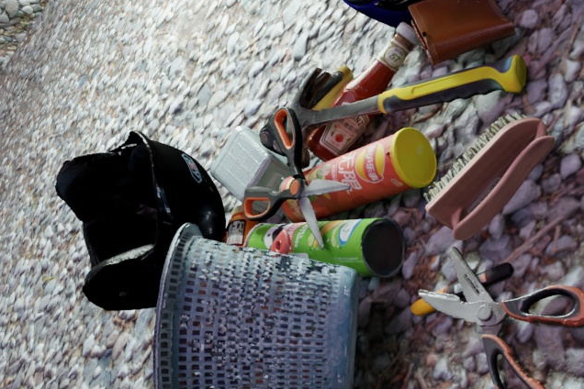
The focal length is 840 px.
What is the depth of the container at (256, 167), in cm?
120.4
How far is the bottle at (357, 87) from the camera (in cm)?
110.7
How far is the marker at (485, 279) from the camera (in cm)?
87.4
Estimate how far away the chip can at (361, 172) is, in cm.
104.2
